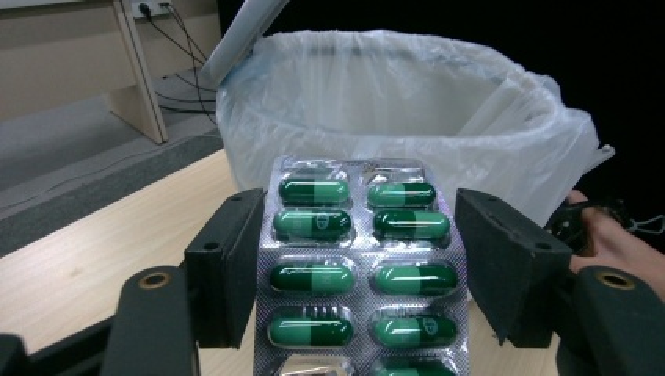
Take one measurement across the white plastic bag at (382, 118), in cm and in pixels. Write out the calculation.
Real size: about 22.7 cm
Endpoints: (216, 98), (598, 144)
Size in the image = sqrt((598 - 216)^2 + (144 - 98)^2) = 385 px
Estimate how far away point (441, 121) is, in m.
0.322
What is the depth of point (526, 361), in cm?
33.3
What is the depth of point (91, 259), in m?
0.398
